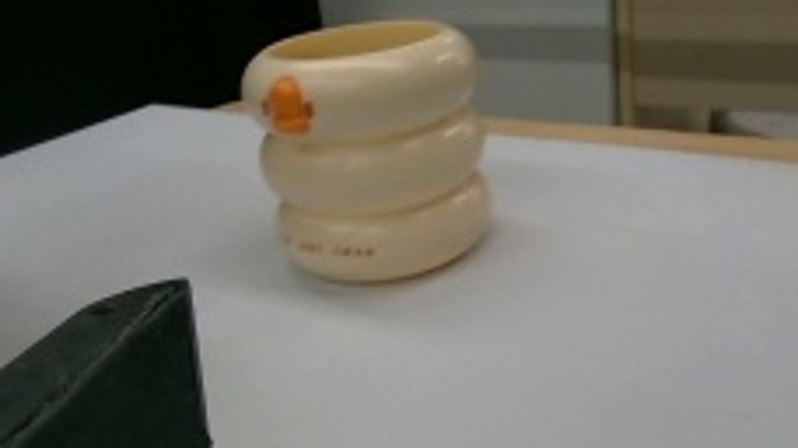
**Question:** To grasp the cup near (369, 152), what opening width is needed in centimetres? Tell me briefly.
**Answer:** Maybe 9.8 cm.

